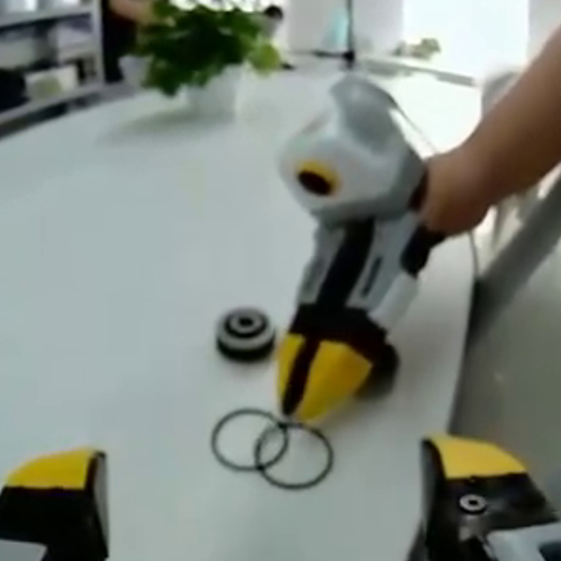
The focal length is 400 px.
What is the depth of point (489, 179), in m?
0.24
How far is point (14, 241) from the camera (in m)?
0.43
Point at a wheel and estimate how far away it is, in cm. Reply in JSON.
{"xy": [247, 332], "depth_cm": 27.0}
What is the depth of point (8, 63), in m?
2.10
